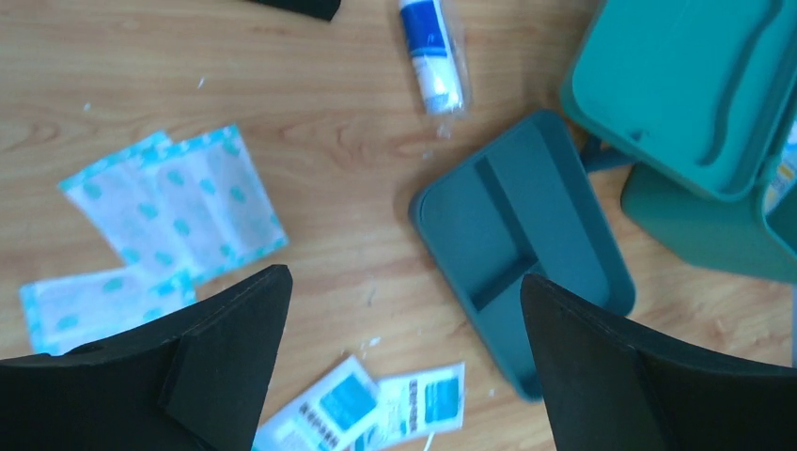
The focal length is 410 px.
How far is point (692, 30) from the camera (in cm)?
29.7
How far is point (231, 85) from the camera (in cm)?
26.6
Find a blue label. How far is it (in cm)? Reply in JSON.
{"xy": [419, 28], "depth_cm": 28.6}
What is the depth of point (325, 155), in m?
0.292
